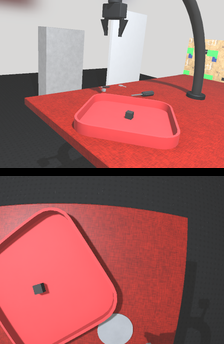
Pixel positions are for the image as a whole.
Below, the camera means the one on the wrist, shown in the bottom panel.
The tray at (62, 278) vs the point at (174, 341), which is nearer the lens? the tray at (62, 278)
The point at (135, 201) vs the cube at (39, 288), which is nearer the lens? the cube at (39, 288)
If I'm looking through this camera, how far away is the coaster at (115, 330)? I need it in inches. 15.8 in
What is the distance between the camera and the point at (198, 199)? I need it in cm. 138.1 cm
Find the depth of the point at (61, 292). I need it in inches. 15.7 in
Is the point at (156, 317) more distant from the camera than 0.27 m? yes
